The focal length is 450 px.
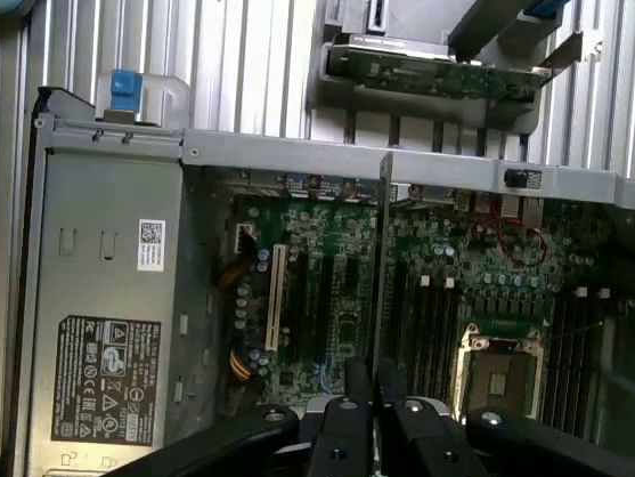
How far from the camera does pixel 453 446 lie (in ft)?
0.281

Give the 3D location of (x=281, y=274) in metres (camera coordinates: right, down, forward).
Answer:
(-0.029, 0.029, 0.368)

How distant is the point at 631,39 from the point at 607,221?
0.580 ft

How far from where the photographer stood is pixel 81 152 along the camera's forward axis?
0.224m

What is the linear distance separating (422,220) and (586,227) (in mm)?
148

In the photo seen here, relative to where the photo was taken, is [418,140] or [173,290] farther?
[418,140]

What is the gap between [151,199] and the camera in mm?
227

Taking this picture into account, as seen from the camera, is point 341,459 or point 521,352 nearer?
point 341,459

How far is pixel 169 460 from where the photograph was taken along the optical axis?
0.274 ft

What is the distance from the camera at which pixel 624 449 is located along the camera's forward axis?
35.9 centimetres

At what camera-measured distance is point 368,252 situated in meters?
0.379

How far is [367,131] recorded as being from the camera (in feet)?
1.302

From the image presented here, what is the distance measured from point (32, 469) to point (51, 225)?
12.3 cm

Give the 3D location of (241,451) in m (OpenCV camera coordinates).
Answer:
(-0.015, 0.043, 0.091)

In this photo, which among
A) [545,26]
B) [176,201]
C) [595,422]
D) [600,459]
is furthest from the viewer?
[595,422]

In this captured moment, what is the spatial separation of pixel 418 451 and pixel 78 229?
20.2 centimetres

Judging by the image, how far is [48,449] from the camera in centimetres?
22.8

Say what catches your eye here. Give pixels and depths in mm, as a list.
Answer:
- board (334,283): 378 mm
